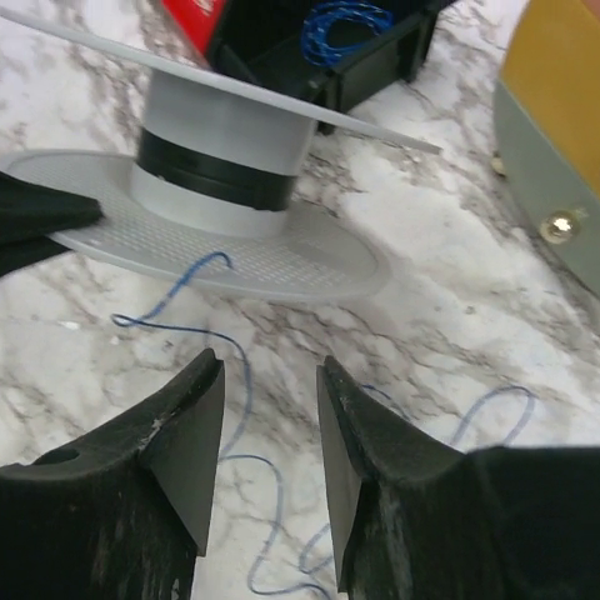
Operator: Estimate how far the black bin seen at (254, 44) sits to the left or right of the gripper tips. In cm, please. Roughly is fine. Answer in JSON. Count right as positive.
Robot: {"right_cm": -2}
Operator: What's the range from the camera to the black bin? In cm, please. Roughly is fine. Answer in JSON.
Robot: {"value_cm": 44}
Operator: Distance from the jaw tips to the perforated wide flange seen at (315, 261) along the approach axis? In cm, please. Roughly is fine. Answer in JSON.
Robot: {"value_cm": 8}
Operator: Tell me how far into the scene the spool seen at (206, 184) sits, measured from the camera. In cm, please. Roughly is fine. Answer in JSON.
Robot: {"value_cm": 21}
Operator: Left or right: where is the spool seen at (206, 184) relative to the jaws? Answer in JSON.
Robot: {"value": "left"}
